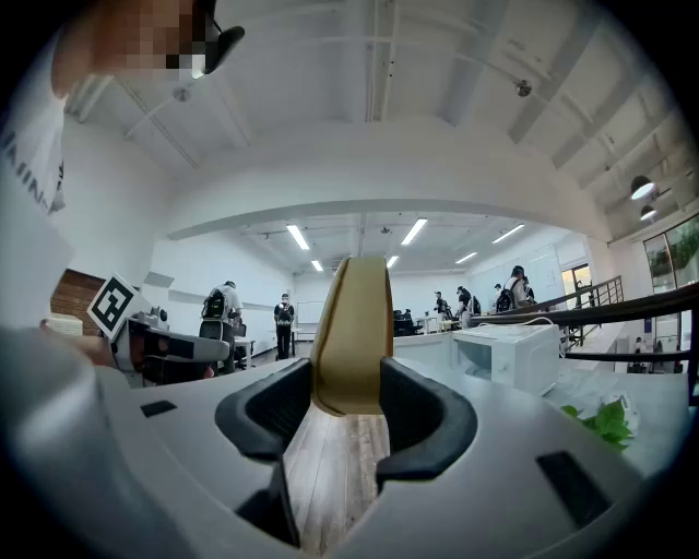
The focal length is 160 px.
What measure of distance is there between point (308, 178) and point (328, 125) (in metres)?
0.941

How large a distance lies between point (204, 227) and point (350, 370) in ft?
7.587

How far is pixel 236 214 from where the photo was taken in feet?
4.721

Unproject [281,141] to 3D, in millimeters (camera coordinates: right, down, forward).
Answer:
(-826, -1651, 1597)

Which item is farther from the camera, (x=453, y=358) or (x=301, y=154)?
(x=301, y=154)

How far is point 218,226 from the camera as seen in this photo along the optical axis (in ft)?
5.127

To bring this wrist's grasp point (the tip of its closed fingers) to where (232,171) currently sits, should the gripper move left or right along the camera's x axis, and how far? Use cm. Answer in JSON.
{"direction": "left", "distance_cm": 140.3}

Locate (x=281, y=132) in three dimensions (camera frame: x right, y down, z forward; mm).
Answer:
(-868, -1846, 1628)

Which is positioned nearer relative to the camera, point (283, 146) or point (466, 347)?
point (466, 347)

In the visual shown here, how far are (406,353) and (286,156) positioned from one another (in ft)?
7.042

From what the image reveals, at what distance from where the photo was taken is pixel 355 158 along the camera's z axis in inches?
59.84

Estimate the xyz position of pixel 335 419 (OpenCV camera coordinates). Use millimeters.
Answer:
(-137, 1508, 1408)

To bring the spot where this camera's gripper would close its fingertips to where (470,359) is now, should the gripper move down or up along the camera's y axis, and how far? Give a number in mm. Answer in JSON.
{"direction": "down", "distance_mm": 399}

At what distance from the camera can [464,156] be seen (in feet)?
5.080

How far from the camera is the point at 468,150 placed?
157.2cm

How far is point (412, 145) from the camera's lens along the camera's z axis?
1563mm

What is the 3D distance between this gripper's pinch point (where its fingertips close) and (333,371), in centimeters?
1.7

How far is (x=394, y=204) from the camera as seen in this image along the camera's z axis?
1.526 m

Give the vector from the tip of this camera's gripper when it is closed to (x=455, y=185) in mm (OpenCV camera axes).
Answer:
(1164, -1042, 1359)

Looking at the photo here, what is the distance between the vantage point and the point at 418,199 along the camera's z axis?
1443 mm

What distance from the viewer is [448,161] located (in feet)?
5.013

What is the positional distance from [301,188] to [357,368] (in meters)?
1.710

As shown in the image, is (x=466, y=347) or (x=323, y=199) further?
(x=323, y=199)

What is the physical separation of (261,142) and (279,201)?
1094 mm

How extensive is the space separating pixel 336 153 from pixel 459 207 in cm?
146.2
